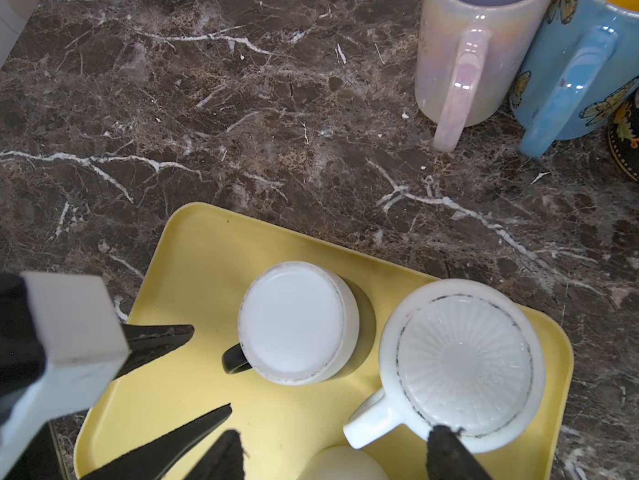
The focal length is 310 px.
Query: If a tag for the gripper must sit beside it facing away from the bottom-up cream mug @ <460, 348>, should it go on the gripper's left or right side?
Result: left
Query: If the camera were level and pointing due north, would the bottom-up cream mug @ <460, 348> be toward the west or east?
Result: east
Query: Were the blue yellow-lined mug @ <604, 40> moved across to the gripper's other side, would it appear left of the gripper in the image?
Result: yes
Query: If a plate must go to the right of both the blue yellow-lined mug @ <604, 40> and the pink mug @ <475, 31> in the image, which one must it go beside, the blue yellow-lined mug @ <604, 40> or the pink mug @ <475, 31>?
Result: the blue yellow-lined mug
